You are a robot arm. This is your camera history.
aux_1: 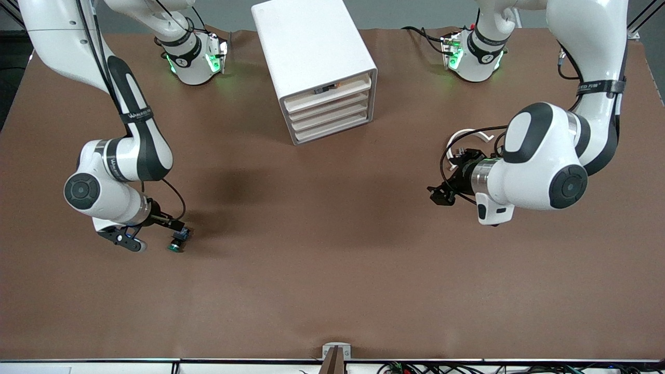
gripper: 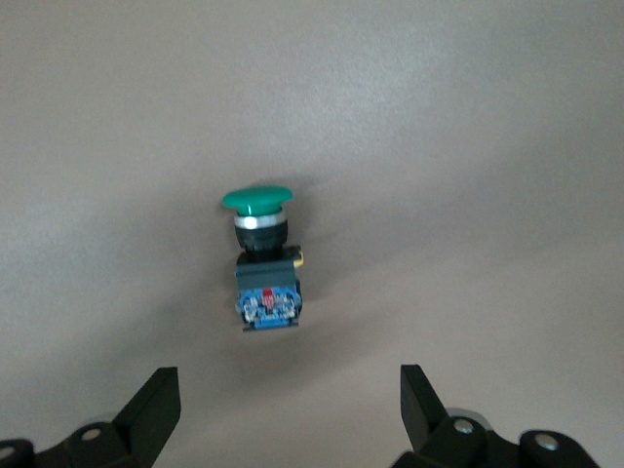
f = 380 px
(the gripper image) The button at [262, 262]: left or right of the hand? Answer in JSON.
{"value": "left"}
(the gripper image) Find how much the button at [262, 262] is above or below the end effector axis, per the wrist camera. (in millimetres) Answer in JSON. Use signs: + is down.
{"down_mm": -39}
